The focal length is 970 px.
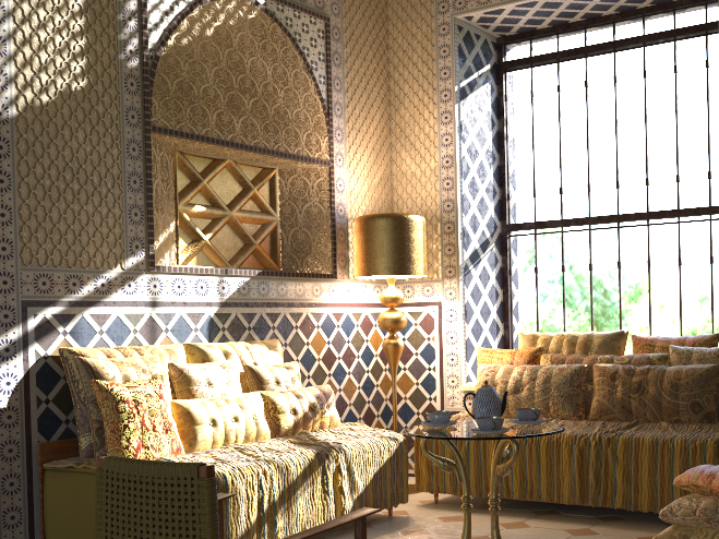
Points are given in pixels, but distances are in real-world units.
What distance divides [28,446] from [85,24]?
3222 millimetres

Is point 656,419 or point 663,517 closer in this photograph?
point 663,517

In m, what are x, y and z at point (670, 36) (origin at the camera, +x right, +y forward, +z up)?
(3.22, 10.02, 2.41)

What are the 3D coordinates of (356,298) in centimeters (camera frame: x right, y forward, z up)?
(-3, 1025, -31)

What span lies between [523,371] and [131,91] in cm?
426

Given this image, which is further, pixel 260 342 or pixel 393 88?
pixel 393 88

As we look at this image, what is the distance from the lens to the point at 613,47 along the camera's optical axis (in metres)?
10.4

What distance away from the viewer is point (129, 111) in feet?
26.2

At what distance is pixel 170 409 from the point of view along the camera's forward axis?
7195 millimetres

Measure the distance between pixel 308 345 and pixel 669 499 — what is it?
3.80 m

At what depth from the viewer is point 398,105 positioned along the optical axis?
1089 cm

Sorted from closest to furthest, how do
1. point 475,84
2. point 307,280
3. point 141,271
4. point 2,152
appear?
point 2,152, point 141,271, point 307,280, point 475,84

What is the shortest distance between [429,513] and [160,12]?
16.0 feet

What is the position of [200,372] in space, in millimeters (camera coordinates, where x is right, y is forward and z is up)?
(-1258, 7718, -821)

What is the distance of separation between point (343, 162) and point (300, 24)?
4.64ft

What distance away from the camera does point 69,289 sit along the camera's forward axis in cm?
740

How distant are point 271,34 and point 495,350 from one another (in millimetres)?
3749

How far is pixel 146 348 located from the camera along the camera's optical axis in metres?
7.76

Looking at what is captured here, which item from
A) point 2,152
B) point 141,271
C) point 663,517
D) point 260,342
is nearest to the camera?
point 663,517

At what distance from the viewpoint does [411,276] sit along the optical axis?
10.2 meters

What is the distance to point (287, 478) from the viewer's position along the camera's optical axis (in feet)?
23.6

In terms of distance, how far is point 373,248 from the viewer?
31.5ft
